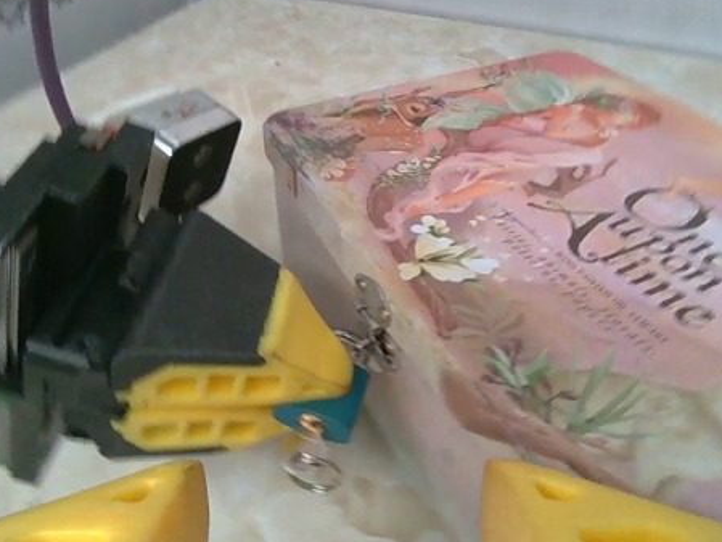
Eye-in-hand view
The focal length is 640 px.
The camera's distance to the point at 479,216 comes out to 22.3 cm.
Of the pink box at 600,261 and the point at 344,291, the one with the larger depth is the point at 344,291.
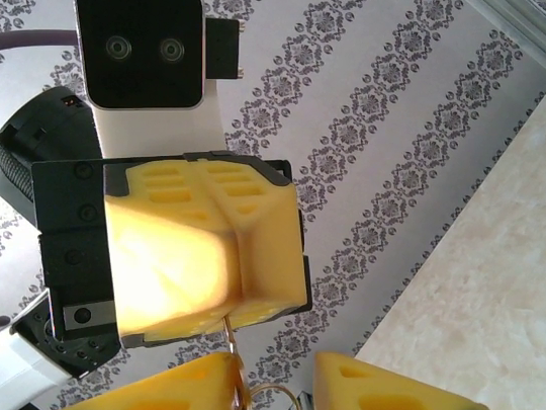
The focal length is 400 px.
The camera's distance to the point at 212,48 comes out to 15.5 cm.
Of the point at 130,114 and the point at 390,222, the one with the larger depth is the point at 390,222.
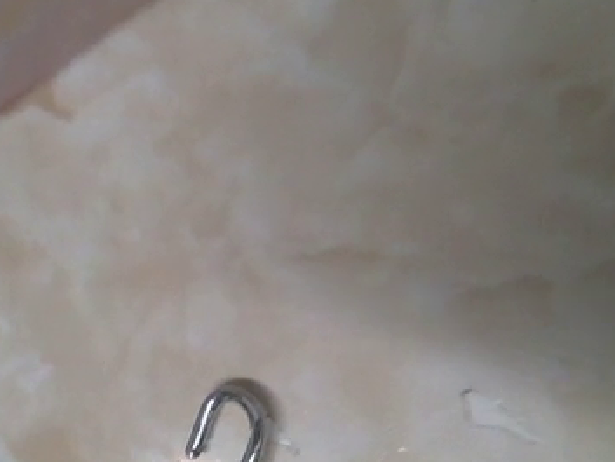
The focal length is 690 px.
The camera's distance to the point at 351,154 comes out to 16.2 cm.
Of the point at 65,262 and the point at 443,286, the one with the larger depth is the point at 65,262.
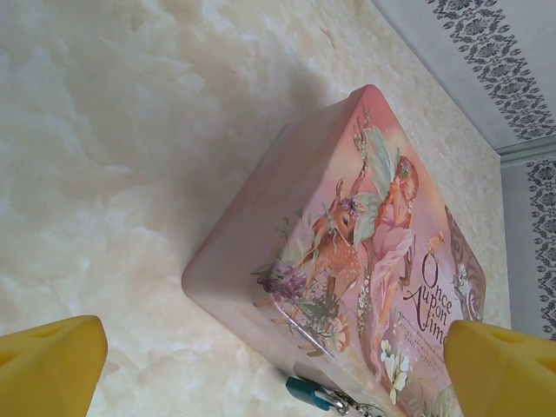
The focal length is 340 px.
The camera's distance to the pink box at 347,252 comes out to 19.2 cm.
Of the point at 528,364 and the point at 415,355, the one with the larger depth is the point at 415,355.
